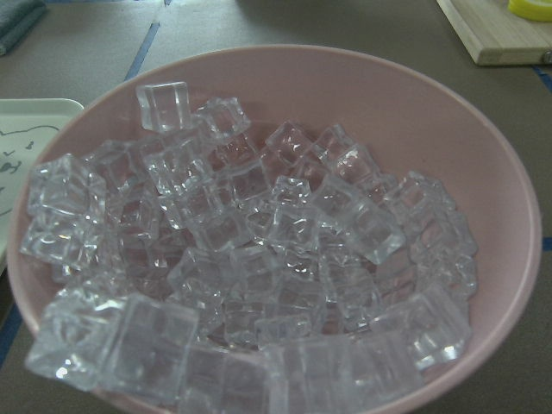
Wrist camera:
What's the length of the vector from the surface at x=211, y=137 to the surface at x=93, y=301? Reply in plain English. 0.136 meters
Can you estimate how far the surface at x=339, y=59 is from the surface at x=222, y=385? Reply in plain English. Roughly 0.178 meters.
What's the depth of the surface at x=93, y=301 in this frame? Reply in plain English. I'd say 0.110 meters.
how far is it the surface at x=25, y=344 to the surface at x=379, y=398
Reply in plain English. They're about 0.194 meters apart.
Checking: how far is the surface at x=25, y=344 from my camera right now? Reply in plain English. Maybe 0.215 meters.
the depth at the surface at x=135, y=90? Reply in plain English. It's 0.209 meters away.
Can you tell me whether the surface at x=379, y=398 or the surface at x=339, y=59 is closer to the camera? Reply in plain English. The surface at x=379, y=398, I think.
